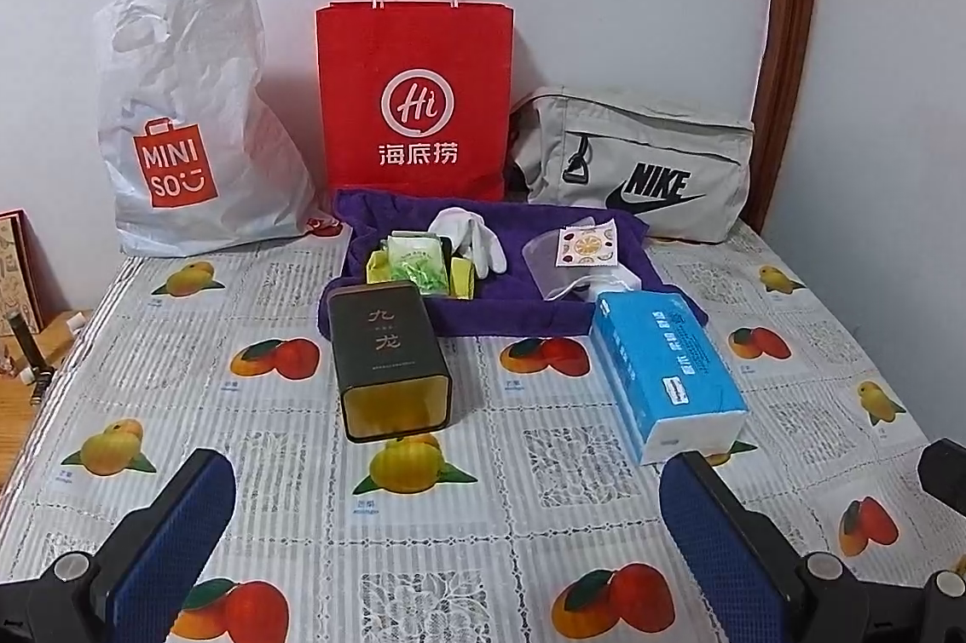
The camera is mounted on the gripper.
Using column numbers that increase to the right, is the column of the blue pack the bigger number compared with the white glove?

yes

To swap the places of the white glove and the blue pack, which way in the image must the blue pack move, right or left?

left

